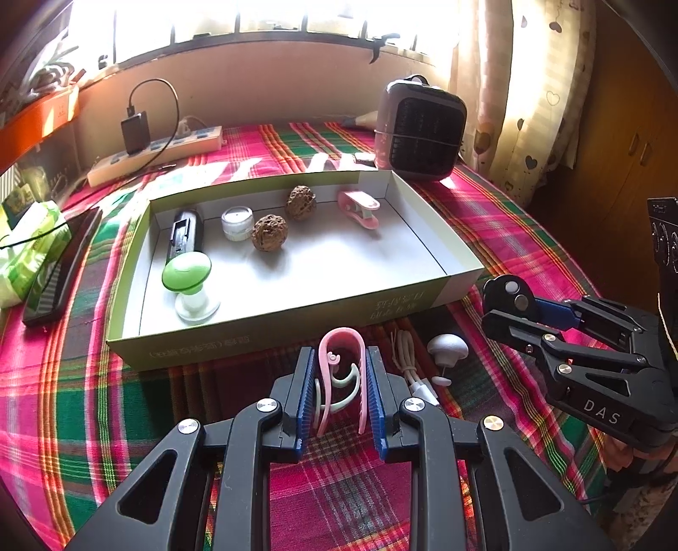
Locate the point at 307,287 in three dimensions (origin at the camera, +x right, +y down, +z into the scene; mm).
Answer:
(-21, 0, 179)

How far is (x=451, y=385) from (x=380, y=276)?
0.094 metres

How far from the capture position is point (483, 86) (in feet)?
1.080

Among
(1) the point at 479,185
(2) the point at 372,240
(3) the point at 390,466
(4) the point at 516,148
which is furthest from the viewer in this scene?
(4) the point at 516,148

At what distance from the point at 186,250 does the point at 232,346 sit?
3.27 inches

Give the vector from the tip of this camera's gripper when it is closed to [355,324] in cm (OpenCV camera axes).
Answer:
(1.0, -1.3, 2.5)

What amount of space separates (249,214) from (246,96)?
418 mm

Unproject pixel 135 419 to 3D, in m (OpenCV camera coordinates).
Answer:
(-0.117, 0.076, 0.102)

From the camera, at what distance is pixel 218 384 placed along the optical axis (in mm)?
128

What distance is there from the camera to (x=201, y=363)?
0.438ft

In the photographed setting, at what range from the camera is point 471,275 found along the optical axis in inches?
6.45

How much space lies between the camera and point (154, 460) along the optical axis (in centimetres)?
4.6

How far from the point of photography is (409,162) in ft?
0.962

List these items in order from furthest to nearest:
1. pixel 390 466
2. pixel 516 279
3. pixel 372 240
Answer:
pixel 372 240 → pixel 516 279 → pixel 390 466

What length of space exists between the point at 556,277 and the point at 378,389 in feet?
0.971

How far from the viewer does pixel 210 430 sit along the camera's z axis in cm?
6.7

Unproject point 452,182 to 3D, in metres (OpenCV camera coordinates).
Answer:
(0.175, -0.161, 0.350)

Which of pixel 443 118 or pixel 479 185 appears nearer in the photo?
pixel 443 118

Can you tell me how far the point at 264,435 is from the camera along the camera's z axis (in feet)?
0.222

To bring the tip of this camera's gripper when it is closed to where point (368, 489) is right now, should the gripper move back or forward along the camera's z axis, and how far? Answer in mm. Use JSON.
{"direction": "back", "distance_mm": 29}

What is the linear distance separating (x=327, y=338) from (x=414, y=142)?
0.272 meters

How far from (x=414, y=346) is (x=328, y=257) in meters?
0.092

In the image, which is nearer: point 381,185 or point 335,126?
point 381,185

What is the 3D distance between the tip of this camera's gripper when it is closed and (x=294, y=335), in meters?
0.028

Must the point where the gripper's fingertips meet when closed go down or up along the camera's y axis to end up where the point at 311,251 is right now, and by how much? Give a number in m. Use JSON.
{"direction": "up", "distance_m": 0.063}

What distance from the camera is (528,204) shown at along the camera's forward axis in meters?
0.772
